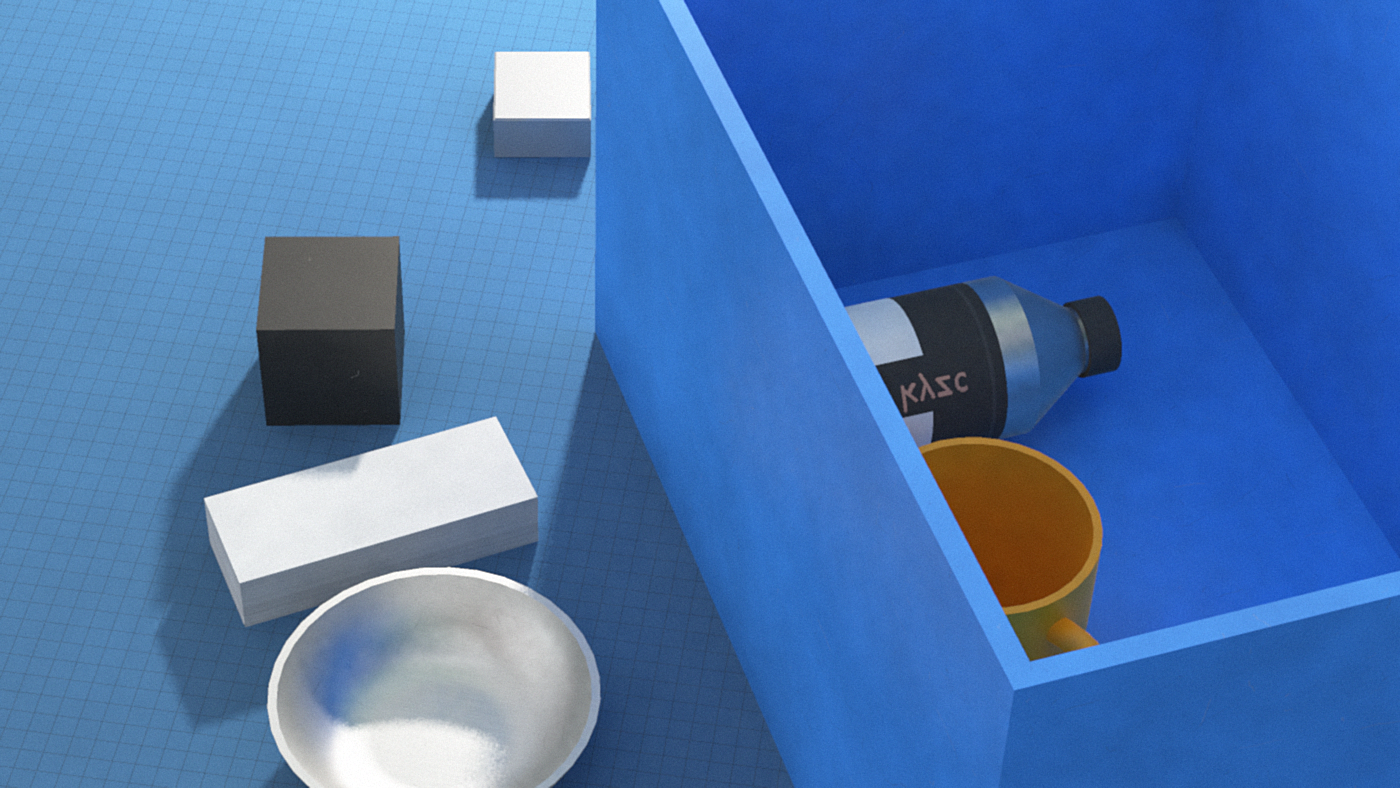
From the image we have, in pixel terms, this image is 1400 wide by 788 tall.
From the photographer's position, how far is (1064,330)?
1.141 meters

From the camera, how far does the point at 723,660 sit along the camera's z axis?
108.8cm

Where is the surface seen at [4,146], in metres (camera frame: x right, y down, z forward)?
(-0.295, -0.105, 1.276)

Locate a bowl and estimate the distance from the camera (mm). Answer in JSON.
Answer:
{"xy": [434, 686], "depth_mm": 1071}

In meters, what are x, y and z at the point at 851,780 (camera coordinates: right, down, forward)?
(0.049, 0.125, 0.975)

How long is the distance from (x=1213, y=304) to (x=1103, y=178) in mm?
68

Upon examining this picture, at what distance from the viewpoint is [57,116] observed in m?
1.290

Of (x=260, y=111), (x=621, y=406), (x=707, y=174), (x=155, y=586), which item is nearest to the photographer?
(x=707, y=174)

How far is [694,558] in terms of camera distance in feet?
3.683

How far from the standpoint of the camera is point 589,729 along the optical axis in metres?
1.028

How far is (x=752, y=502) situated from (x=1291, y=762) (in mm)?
228

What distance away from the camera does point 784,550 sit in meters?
0.996

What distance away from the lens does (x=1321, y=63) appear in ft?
3.626

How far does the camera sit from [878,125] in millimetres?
1167

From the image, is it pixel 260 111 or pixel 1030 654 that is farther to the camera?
pixel 260 111

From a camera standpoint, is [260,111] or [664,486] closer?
[664,486]

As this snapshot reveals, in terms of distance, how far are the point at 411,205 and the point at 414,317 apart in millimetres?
68

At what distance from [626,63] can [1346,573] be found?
1.082 ft
